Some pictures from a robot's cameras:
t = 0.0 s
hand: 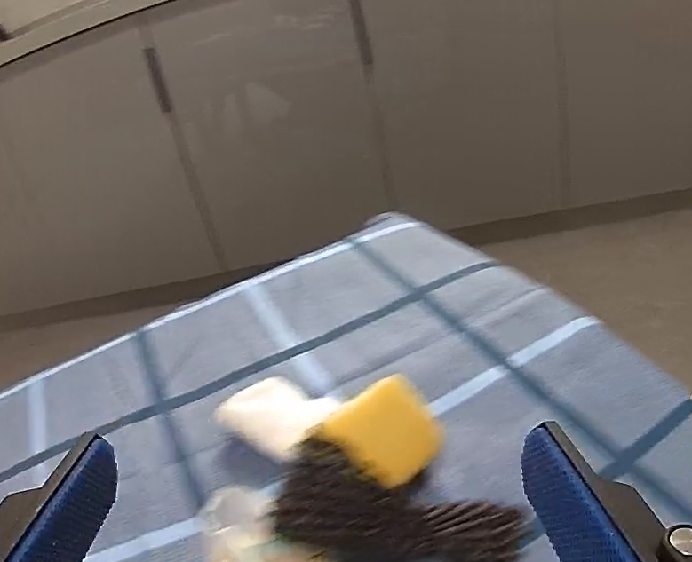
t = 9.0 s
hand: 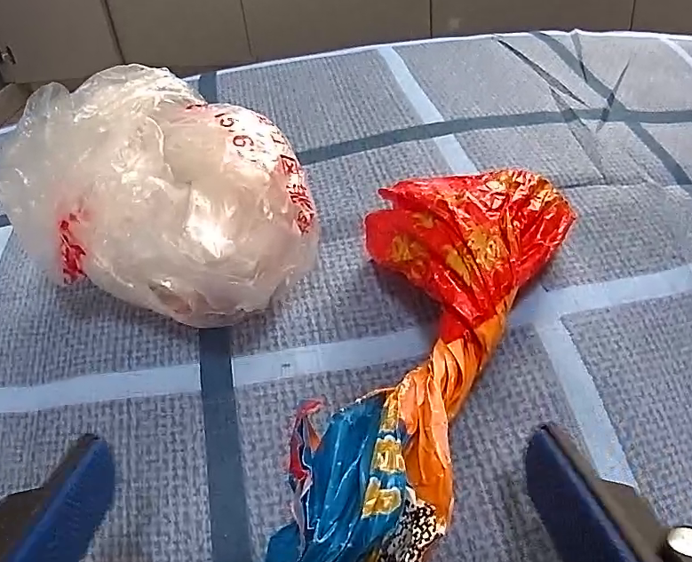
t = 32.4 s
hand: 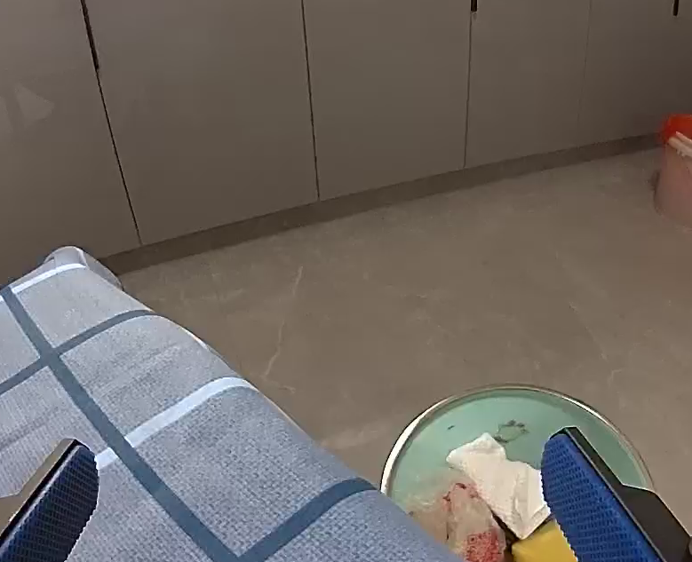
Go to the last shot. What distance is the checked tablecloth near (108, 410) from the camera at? 31.1 centimetres
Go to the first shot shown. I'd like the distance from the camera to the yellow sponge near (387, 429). 28.2 centimetres
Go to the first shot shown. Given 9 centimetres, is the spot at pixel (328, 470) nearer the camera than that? No
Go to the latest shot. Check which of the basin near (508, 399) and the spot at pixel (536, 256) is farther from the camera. The spot at pixel (536, 256)
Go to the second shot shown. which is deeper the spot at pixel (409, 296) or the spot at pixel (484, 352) The spot at pixel (409, 296)
